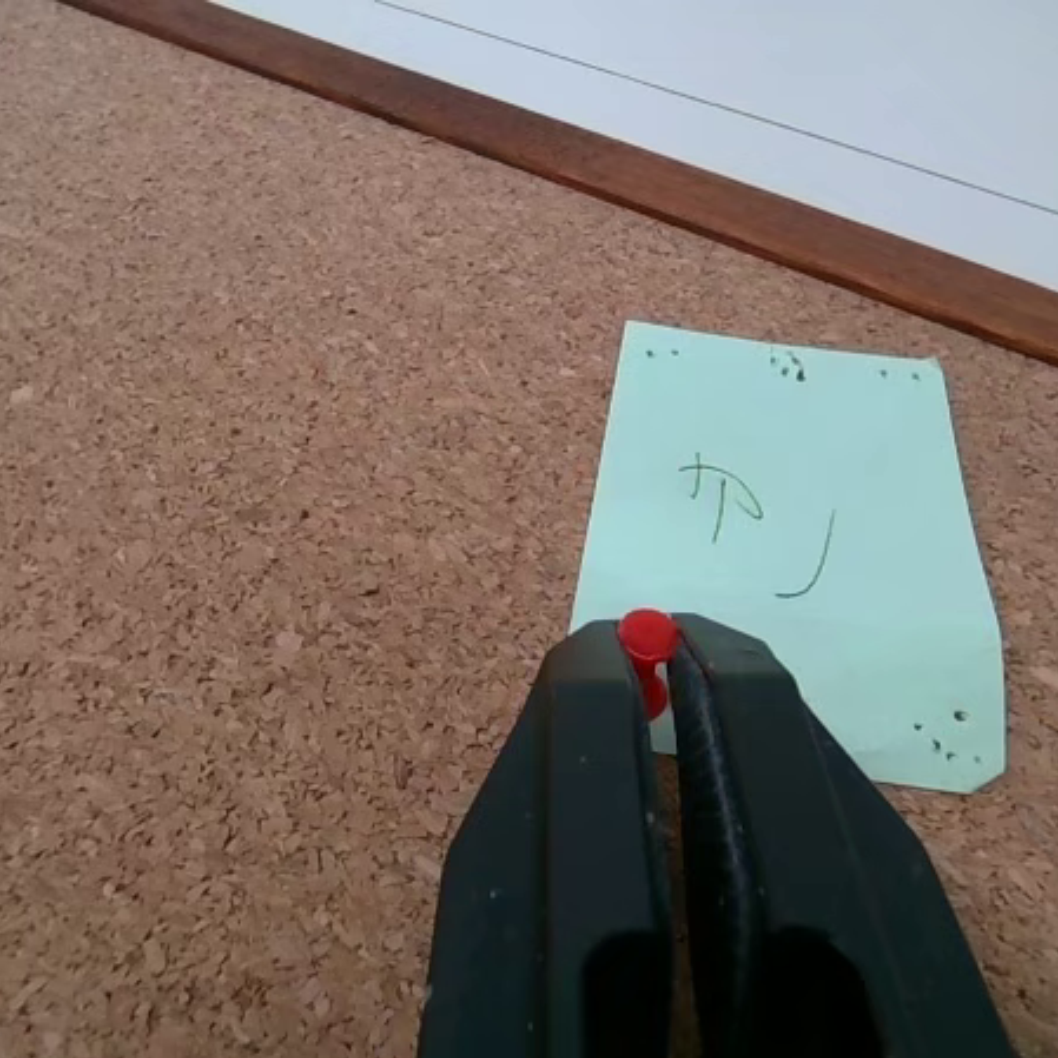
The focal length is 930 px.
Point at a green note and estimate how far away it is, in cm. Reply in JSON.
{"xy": [781, 496], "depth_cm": 12.8}
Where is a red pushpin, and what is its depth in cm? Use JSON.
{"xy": [649, 635], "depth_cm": 9.7}
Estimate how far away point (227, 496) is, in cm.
12.2
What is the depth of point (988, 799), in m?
0.101
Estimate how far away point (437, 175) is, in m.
0.176
